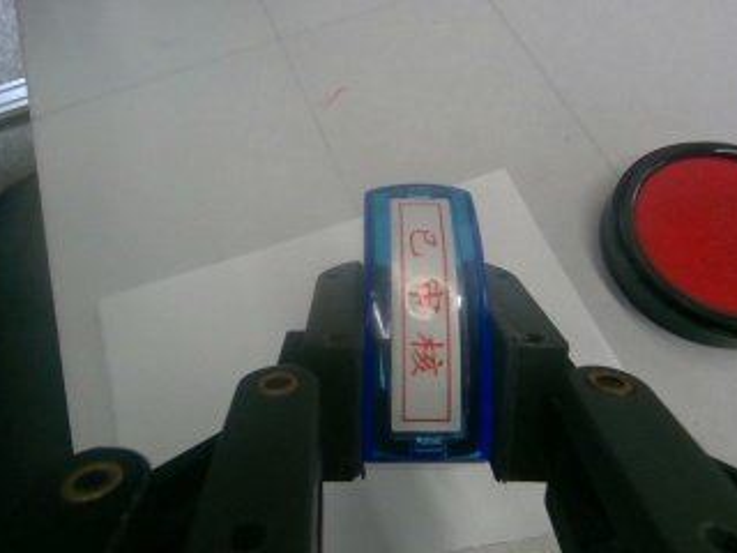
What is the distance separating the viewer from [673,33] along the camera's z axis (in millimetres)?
206

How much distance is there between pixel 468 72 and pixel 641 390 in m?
0.165

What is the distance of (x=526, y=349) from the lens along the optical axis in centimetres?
7.4

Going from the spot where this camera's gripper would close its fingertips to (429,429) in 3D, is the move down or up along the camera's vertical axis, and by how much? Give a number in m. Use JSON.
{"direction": "down", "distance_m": 0.019}

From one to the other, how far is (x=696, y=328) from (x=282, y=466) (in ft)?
0.455

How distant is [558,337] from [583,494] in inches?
0.89

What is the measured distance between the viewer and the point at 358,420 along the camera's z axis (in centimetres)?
7.7

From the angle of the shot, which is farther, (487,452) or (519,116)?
(519,116)

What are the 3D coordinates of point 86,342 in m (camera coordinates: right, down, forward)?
(-0.092, 0.021, 0.163)

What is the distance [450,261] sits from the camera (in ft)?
0.296

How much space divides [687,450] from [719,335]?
108 mm

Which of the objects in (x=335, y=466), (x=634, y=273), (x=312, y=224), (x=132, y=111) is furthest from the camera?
(x=132, y=111)

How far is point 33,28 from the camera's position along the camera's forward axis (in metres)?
0.223

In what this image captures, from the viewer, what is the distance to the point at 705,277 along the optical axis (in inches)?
5.85

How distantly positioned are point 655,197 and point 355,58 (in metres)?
0.126

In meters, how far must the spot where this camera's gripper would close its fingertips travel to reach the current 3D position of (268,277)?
0.071

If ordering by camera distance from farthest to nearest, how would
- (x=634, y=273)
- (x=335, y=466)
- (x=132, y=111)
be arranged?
(x=132, y=111)
(x=634, y=273)
(x=335, y=466)

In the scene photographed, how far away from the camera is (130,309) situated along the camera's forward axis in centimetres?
16.6

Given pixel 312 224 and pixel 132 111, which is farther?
pixel 132 111

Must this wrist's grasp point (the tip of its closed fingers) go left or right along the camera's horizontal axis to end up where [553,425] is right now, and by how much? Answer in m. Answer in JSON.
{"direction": "right", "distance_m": 0.019}

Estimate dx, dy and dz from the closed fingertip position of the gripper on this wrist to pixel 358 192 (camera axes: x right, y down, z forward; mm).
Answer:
(-12, -37, 69)

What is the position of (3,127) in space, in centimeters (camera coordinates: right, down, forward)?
(-81.8, -33.3, 111.0)

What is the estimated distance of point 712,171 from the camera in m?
0.164

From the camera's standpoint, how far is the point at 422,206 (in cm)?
9.8

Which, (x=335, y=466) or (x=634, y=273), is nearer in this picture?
(x=335, y=466)

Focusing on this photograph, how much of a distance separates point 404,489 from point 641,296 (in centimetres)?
9.2

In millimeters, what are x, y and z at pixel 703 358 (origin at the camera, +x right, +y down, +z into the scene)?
(102, 25, 151)
